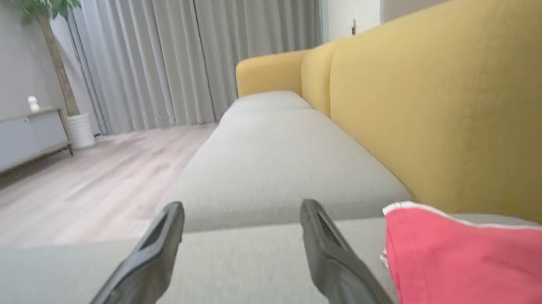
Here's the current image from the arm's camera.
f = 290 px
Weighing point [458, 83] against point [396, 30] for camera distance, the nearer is point [458, 83].
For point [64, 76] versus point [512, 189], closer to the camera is point [512, 189].
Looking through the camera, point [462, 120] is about 0.507 m away.
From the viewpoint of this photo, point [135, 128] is 3.730 m away.
